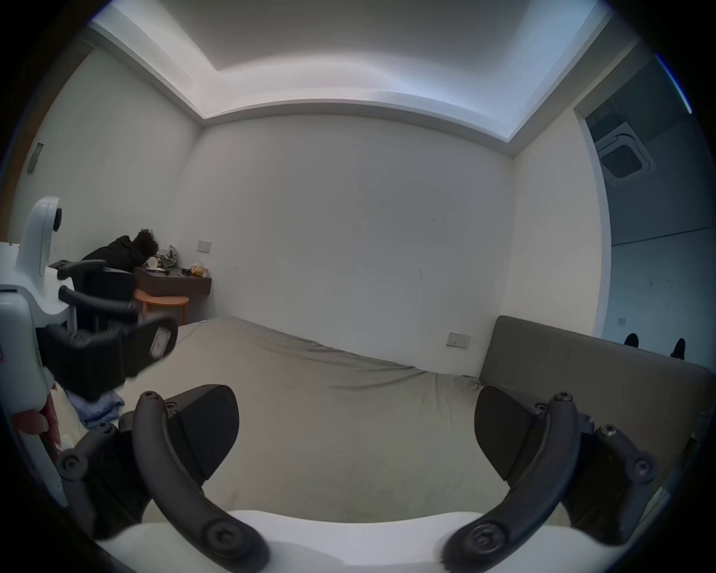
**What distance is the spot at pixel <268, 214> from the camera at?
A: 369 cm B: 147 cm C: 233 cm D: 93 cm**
B

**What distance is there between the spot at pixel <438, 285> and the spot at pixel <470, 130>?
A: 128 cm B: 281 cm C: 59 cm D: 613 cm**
A

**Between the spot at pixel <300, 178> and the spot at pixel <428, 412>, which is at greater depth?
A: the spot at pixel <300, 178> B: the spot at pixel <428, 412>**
A

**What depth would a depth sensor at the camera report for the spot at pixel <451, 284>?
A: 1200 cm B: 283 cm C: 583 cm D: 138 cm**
D

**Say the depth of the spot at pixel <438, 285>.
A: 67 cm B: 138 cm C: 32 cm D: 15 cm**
B

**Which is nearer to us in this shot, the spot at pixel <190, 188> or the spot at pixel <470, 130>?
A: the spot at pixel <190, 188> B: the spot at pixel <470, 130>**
B

